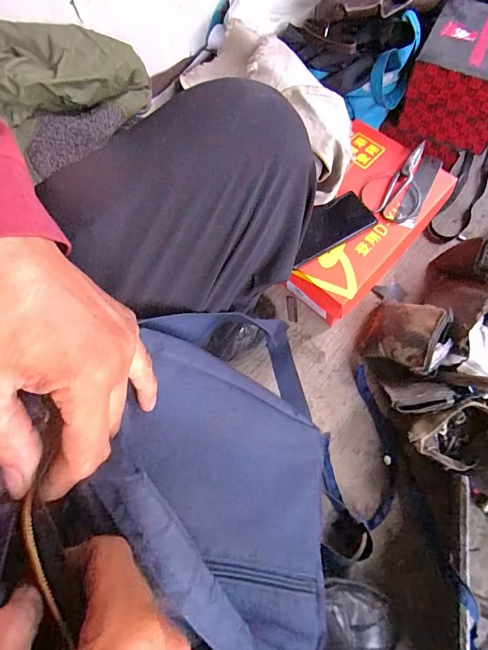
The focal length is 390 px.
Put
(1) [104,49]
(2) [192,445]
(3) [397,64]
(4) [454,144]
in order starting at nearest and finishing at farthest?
(2) [192,445] → (1) [104,49] → (3) [397,64] → (4) [454,144]

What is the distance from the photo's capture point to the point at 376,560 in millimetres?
588

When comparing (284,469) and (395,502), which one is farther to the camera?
(395,502)

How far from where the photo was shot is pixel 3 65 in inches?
16.49

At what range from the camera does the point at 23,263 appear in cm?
19.7

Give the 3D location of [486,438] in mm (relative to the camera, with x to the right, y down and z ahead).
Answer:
(323, 139, 543)

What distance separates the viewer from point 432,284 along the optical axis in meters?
0.65

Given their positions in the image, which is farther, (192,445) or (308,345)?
(308,345)

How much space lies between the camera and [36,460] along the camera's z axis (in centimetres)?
22.0

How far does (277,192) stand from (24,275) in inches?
7.22

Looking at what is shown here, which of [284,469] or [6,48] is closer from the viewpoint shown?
[284,469]

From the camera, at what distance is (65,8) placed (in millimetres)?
464

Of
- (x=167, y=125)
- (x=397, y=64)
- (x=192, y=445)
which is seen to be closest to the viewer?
(x=167, y=125)

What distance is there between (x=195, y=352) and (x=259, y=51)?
21.37 inches

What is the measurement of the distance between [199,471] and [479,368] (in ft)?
1.30

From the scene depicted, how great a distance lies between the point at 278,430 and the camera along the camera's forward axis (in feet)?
1.24

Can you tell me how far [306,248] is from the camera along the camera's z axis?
56.5 centimetres

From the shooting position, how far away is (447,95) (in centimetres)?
55.7

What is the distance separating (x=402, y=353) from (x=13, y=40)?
0.65 metres

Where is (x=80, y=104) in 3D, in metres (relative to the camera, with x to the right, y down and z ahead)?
(-0.213, -0.292, 0.477)

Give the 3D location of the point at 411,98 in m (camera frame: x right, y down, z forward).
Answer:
(0.290, -0.392, 0.589)

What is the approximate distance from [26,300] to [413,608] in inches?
23.40

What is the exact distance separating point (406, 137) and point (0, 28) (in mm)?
648
